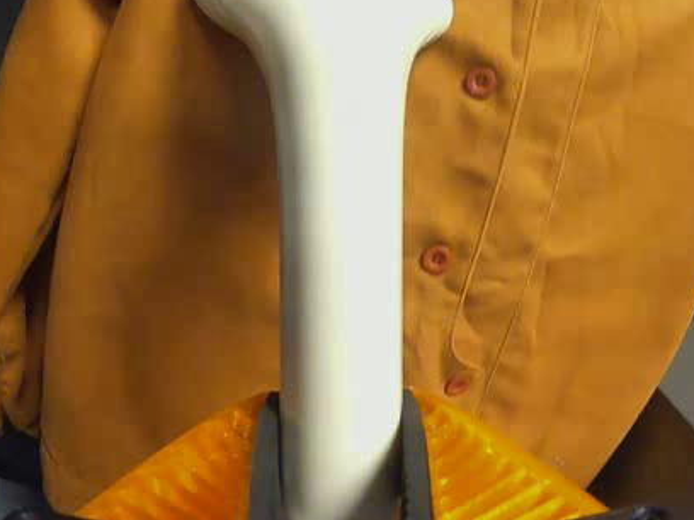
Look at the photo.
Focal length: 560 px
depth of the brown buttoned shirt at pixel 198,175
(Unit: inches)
9.5in.

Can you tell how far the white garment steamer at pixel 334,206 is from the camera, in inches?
5.1in.

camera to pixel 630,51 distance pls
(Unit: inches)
9.6in.

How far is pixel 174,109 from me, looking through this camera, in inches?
9.1in.

